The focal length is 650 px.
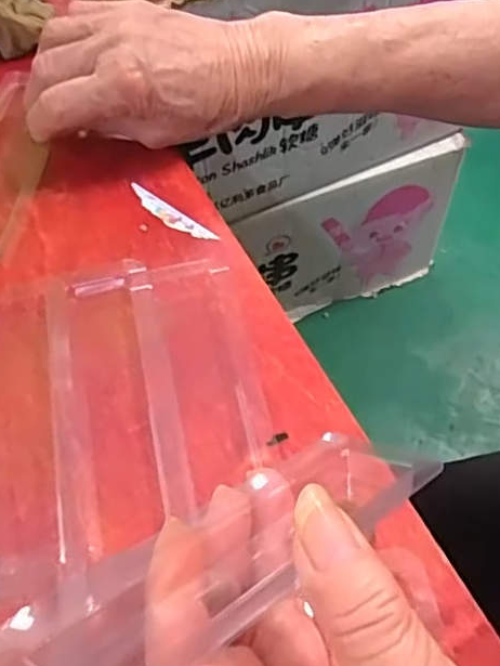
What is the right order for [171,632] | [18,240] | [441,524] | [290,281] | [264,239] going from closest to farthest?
[171,632]
[18,240]
[441,524]
[264,239]
[290,281]

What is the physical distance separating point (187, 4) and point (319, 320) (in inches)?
24.99

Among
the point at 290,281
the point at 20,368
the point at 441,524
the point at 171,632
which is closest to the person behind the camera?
the point at 171,632

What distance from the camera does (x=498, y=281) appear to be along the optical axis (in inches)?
43.92

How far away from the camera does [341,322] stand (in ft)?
3.57

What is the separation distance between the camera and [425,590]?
0.826ft

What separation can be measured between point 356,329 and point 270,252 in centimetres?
26.7

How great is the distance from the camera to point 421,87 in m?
0.34

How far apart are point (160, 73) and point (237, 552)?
0.739 ft

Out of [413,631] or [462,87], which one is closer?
[413,631]

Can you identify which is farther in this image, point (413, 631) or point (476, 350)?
point (476, 350)

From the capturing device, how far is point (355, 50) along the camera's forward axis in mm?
331

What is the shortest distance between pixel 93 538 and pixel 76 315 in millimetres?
103

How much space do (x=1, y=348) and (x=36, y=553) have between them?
0.09 meters

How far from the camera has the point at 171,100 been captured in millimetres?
320

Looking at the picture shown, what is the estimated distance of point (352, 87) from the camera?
34.3cm

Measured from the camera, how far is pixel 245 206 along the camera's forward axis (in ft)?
2.55

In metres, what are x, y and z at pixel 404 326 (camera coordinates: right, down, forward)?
(0.261, -0.014, 1.092)

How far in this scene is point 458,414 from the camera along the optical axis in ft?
3.28

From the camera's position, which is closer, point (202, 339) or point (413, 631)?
point (413, 631)

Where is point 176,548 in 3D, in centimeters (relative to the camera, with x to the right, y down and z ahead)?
(-2.0, 5.9, 19.5)

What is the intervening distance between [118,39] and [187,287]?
0.411 ft

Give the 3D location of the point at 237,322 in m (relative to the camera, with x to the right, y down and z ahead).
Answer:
(-0.005, -0.006, 0.309)
